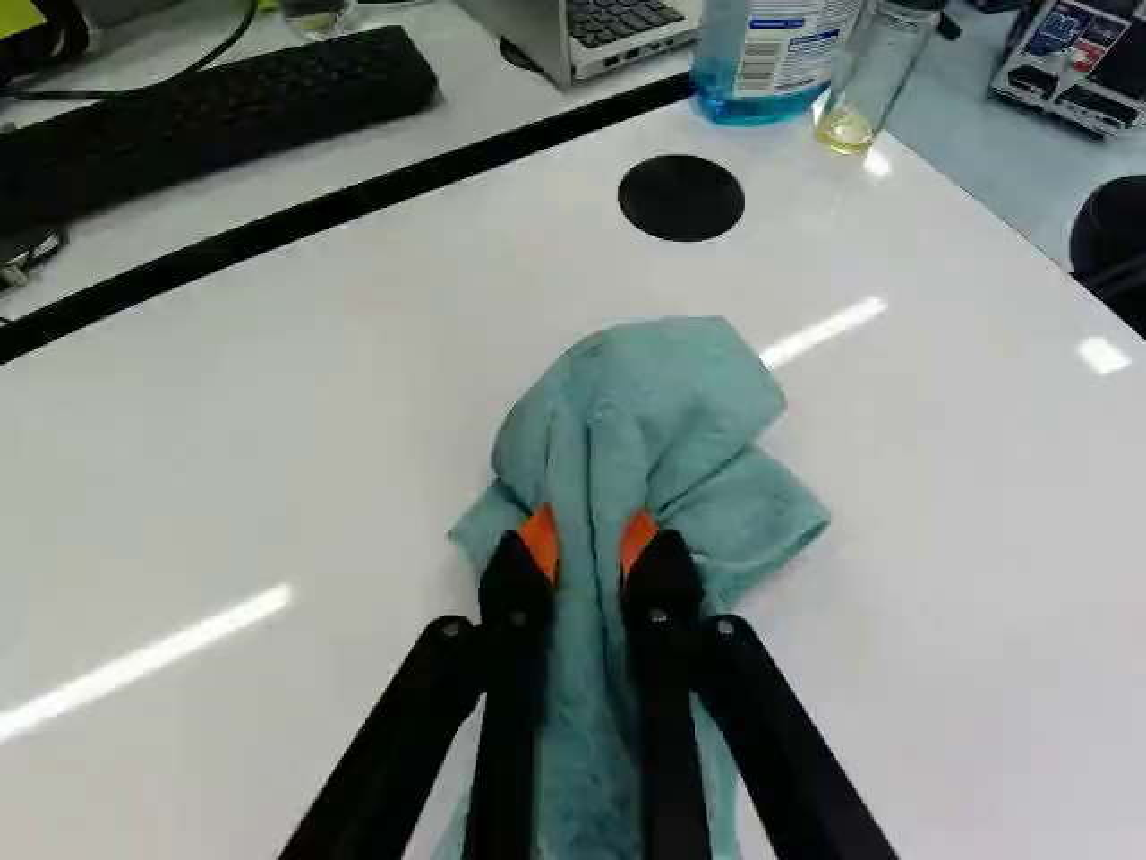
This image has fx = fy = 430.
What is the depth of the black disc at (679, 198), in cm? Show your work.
Actual size ≈ 9.0 cm
Opposite edges: (618, 198), (744, 198)
Size in pixels = 744 - 618 = 126 px
Distance from the camera = focal length × actual size / size in pixels = 430 × 9.0 / 126 = 30.7 cm
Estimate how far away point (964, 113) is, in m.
1.644
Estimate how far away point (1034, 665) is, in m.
0.187
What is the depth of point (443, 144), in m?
0.324
